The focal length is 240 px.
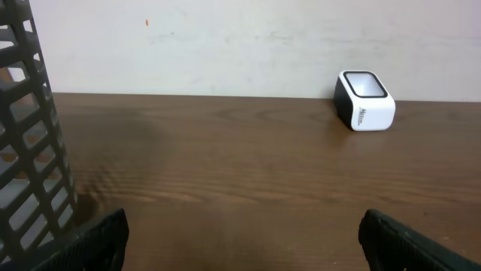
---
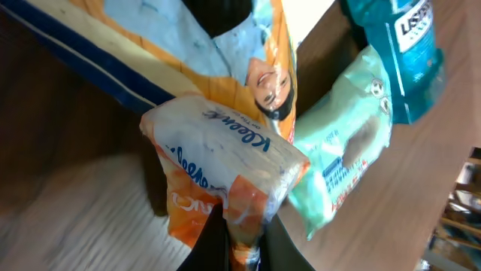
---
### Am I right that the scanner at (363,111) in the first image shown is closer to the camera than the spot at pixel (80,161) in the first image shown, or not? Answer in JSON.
{"result": false}

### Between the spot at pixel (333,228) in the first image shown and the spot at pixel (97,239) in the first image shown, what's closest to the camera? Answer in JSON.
{"result": "spot at pixel (97,239) in the first image shown"}

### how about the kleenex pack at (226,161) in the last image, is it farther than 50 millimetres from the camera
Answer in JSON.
{"result": true}

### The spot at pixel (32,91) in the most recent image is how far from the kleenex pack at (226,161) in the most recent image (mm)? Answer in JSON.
{"result_mm": 81}

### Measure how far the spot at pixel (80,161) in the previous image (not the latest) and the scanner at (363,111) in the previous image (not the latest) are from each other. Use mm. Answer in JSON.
{"result_mm": 492}

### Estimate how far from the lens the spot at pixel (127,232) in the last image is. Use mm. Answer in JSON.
{"result_mm": 121}

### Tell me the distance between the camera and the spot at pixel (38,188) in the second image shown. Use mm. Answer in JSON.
{"result_mm": 98}

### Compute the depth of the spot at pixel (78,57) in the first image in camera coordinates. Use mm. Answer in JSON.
{"result_mm": 546}

